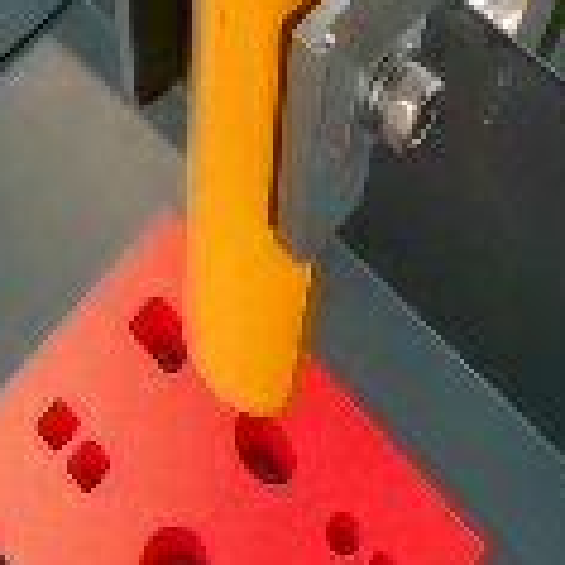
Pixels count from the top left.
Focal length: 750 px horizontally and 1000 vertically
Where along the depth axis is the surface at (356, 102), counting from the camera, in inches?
4.5 in

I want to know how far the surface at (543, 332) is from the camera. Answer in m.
0.451 m

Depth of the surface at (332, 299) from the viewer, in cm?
50.1 cm

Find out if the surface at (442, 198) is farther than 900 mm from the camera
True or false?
false

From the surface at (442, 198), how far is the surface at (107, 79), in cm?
25.9 cm

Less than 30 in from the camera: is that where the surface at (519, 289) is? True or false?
true

